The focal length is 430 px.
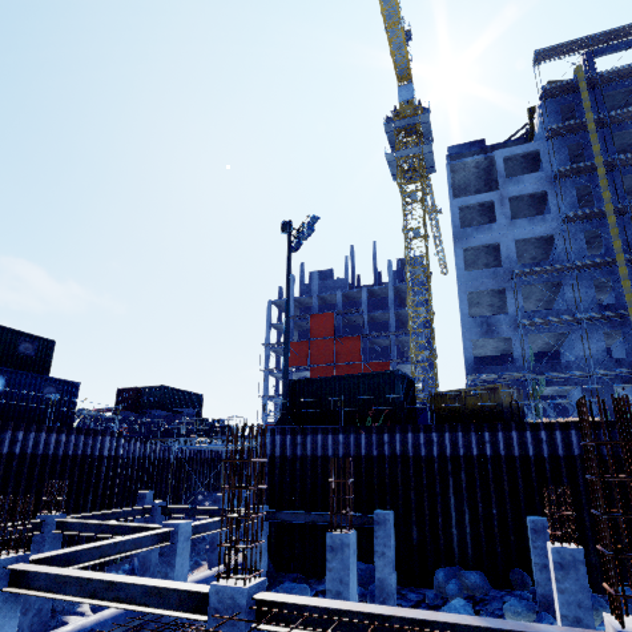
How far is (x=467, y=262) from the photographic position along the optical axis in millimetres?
39469

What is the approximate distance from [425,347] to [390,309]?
773 centimetres

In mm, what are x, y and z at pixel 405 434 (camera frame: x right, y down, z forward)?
(3789, 5021, 17674)

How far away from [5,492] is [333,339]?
47.2 meters

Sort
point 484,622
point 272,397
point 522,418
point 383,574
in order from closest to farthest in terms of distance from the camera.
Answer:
point 484,622, point 383,574, point 522,418, point 272,397

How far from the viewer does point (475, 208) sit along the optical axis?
3820cm

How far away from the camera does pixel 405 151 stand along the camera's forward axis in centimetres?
5255

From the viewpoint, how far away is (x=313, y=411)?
21.1 m

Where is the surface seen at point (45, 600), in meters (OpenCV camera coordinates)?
(-8.41, 8.92, 13.05)

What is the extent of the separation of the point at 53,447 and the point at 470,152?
42.6m

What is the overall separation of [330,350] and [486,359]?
25.5 m

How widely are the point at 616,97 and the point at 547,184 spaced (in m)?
10.4

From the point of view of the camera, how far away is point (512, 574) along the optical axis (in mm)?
14561

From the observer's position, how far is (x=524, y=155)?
123 ft

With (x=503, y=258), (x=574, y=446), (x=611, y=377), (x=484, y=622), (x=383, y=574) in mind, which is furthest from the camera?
(x=503, y=258)

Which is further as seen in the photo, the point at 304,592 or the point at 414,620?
the point at 304,592

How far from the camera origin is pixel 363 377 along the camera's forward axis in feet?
66.6

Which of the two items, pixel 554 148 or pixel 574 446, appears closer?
pixel 574 446

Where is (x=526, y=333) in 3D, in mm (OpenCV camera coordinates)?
(15939, 1369, 31875)

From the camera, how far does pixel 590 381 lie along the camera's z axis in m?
29.2

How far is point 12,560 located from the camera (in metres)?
7.68

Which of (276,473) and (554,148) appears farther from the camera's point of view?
(554,148)

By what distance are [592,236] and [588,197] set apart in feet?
13.4
